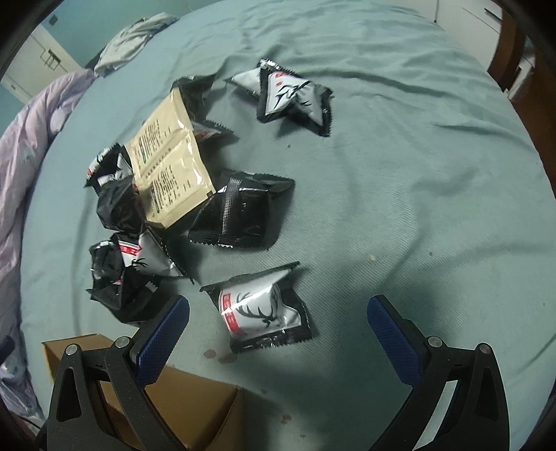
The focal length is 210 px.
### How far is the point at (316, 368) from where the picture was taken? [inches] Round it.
5

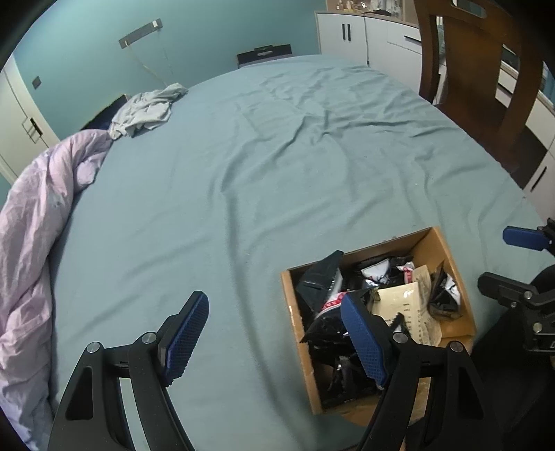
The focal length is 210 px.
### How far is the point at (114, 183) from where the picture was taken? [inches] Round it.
17

